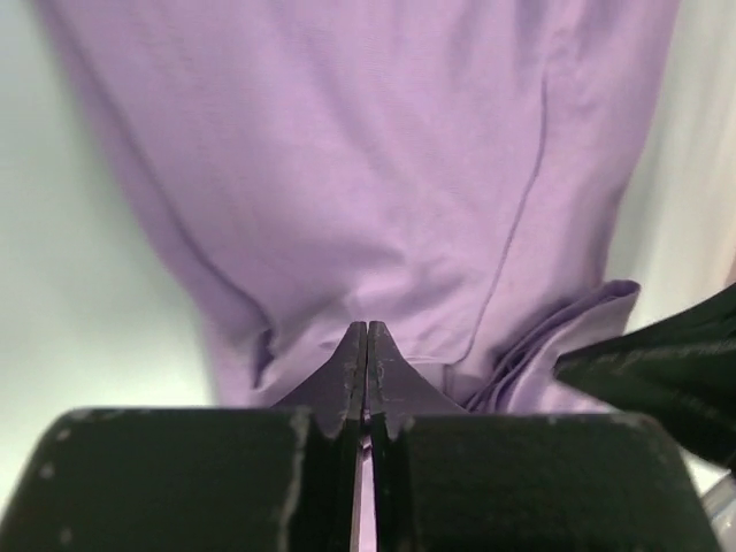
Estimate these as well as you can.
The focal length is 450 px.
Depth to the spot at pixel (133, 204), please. Along the camera's viewing axis, the spot at pixel (133, 204) is 12.3 centimeters out.
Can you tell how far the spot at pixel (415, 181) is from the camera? The depth of the spot at pixel (415, 181) is 16.2 centimeters.
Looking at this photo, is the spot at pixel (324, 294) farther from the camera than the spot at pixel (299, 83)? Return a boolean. True
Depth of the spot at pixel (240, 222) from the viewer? Looking through the camera, the spot at pixel (240, 222) is about 13.5 centimeters away.
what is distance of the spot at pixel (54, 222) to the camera The z-distance from the camera to the spot at pixel (54, 222) is 11.6 centimeters.
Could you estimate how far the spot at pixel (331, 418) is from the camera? The camera is separated from the spot at pixel (331, 418) by 7.5 centimeters.
